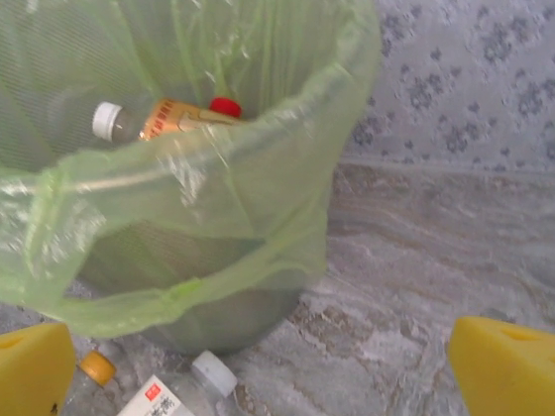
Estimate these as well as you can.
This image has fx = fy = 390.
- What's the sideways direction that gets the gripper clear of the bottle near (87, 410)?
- Right
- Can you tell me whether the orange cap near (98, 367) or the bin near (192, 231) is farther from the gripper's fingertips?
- The orange cap
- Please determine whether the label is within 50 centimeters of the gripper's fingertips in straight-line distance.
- Yes
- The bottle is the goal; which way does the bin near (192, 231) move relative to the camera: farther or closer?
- Farther
